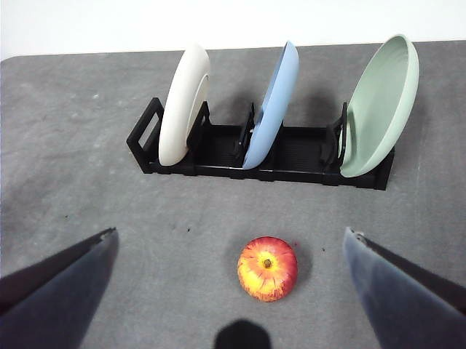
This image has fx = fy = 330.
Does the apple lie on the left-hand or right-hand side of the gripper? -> Right.
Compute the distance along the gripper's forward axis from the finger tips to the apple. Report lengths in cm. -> 19.5 cm.
